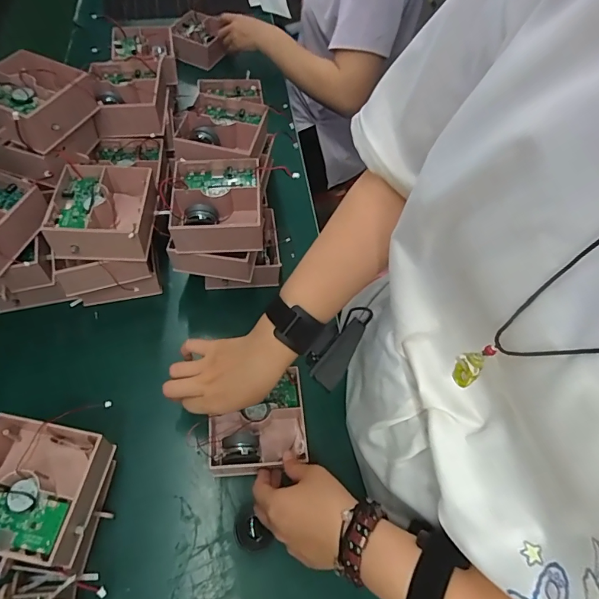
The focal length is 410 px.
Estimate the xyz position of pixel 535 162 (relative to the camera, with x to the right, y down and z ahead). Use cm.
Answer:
(10.6, -6.3, 19.4)

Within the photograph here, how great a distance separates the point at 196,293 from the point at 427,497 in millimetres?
379

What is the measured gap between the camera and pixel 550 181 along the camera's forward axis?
191 millimetres

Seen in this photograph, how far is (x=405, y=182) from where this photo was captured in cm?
32.7

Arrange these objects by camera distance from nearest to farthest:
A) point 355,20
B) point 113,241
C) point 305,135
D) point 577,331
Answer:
point 577,331 → point 113,241 → point 355,20 → point 305,135

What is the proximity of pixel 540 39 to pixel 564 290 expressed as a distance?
114mm

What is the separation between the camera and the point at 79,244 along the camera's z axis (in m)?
0.42

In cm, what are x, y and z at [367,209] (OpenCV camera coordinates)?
(5.8, -8.0, 36.5)

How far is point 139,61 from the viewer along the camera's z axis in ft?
1.78

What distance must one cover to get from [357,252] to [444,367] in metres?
0.12

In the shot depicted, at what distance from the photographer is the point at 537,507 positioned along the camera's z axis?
0.26 meters

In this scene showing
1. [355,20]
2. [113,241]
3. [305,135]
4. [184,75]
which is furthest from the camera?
[305,135]

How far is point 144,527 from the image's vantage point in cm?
41.8

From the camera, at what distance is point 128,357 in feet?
1.64

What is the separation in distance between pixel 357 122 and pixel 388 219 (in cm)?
8.6

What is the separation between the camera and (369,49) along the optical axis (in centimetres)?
64.3

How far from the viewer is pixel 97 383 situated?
0.48 metres

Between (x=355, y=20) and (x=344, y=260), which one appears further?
(x=355, y=20)

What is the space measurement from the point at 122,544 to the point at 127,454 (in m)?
0.09

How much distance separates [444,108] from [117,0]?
971 millimetres

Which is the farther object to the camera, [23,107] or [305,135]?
[305,135]

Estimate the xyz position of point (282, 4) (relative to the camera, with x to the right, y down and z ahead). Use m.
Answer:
(-0.042, -0.700, 0.938)

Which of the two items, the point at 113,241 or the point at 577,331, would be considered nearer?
the point at 577,331
